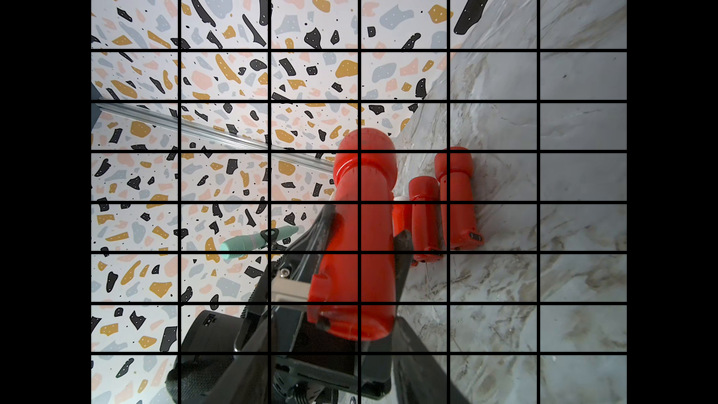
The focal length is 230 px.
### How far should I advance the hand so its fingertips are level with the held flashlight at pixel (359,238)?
2.2 cm

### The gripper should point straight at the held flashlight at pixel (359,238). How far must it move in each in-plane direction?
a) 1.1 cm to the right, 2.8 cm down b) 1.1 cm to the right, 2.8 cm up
b)

